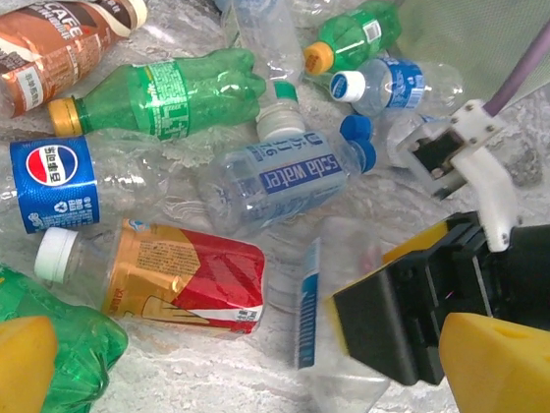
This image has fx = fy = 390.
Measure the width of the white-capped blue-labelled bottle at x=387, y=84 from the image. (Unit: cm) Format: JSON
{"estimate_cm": 5.1}
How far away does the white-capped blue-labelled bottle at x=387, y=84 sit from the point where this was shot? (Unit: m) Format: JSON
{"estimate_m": 0.381}
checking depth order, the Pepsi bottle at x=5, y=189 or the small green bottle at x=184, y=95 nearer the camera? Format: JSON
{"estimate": "Pepsi bottle"}
